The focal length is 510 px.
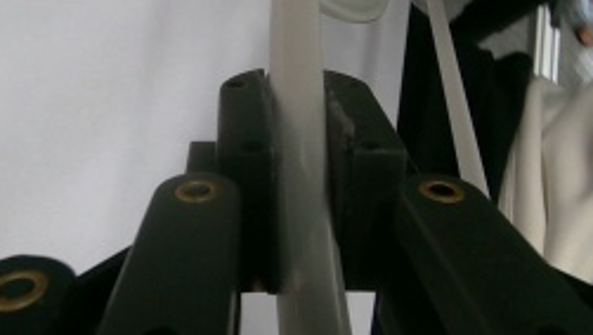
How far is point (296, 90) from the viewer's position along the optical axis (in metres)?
0.10

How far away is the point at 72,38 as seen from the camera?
0.900 ft

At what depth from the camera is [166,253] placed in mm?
66

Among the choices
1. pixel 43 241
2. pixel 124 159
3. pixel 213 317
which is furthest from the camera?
pixel 124 159

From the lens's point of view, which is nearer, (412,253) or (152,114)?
(412,253)

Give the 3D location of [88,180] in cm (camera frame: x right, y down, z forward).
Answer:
(-11.2, 0.7, 26.7)

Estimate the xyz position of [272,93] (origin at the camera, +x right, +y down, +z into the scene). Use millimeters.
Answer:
(-5, -15, 102)

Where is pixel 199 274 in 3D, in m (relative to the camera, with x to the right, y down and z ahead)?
(-0.012, 0.013, 0.062)

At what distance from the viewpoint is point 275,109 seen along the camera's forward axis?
0.10m

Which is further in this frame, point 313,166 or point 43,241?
point 43,241

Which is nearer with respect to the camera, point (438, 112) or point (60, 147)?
point (60, 147)

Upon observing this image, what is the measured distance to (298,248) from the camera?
8.5cm

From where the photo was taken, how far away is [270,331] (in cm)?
29.7

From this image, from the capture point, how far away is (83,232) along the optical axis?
0.26 metres

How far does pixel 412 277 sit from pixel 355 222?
0.043ft

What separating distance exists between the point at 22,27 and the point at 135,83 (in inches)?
2.60

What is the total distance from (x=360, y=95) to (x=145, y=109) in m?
0.21

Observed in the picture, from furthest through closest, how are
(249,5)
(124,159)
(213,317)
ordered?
(249,5), (124,159), (213,317)

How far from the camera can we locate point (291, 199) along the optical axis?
0.293ft

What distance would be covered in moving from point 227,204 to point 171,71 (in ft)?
0.77

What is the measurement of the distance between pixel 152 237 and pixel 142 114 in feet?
0.76

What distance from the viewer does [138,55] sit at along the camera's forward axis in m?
0.29

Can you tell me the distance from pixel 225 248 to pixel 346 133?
0.03 meters
